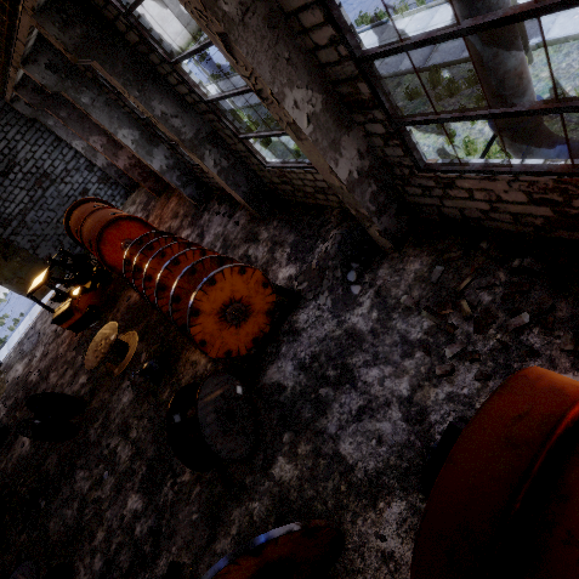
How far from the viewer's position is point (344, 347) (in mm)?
7122

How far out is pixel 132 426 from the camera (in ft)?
32.5

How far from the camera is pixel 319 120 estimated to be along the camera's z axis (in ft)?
18.0

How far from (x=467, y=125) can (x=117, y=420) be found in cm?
1135

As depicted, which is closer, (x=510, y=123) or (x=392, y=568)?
(x=392, y=568)

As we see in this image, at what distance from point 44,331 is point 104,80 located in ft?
41.0

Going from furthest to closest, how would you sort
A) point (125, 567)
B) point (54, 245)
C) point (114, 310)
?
point (54, 245), point (114, 310), point (125, 567)

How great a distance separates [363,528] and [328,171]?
5.15m

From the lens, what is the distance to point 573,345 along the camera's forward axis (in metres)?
4.87

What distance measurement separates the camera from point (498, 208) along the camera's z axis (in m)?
5.82

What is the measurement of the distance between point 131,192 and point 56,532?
16517 millimetres

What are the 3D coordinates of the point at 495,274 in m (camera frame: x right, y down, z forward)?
(3.16, -0.23, 5.99)

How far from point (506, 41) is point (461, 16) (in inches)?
25.9

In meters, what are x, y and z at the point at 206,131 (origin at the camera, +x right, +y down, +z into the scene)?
(-1.97, -3.77, 9.09)

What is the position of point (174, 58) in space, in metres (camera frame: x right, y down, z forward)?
(-2.27, -4.55, 7.46)

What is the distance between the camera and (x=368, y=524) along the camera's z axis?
17.7 feet

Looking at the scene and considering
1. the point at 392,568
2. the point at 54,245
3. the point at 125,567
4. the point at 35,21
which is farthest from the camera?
the point at 54,245

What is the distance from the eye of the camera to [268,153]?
554 inches

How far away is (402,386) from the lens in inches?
239

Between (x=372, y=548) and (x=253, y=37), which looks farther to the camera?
(x=372, y=548)

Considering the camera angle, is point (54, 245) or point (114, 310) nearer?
point (114, 310)

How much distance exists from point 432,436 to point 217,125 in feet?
25.2

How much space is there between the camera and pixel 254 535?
6.34 meters
